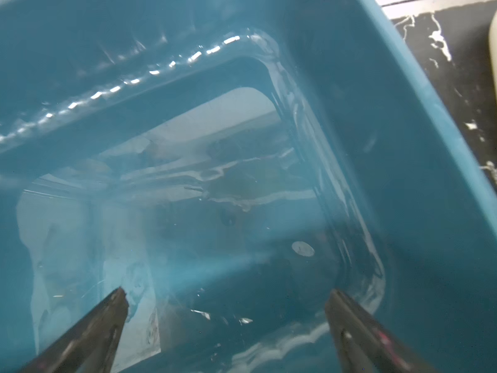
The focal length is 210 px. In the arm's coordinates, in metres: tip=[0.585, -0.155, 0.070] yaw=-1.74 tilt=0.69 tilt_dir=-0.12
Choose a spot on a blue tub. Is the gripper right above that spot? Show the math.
Blue tub: pixel (220, 156)
Going straight down, the gripper lands at: (232, 276)
Gap right in the image: about -0.009 m
Gap up in the image: about 0.082 m
Image right, in the arm's axes = (cos(yaw), sin(yaw)) = (cos(-1.74), sin(-1.74)) = (-0.168, -0.986)
Image up, in the arm's axes = (-sin(yaw), cos(yaw)) = (0.986, -0.168)
Move = gap right * image right + gap up * image up = -0.009 * (-0.168, -0.986) + 0.082 * (0.986, -0.168) = (0.082, -0.005) m
Goal = tip + move = (0.585, -0.155) + (0.082, -0.005) = (0.667, -0.160) m
Length of the move = sqrt(0.082^2 + (-0.005)^2) = 0.082 m
Lined up (within 0.02 m)? 0.082 >= 0.02, so no
